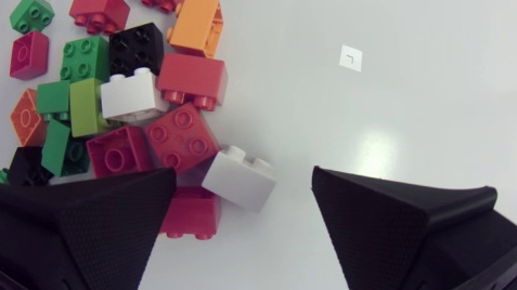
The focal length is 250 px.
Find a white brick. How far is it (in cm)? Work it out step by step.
Position in the image: (238, 179)
Endpoints: (211, 163), (270, 193)
Span in pixels = √((270 - 211)² + (193 - 163)²) = 66 px
True span ≈ 3.2 cm
Distance = focal length × true span / span in pixels = 250 × 3.2 / 66 = 12.1 cm
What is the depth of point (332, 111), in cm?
14.9
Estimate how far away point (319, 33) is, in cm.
15.5
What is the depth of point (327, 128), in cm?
14.8
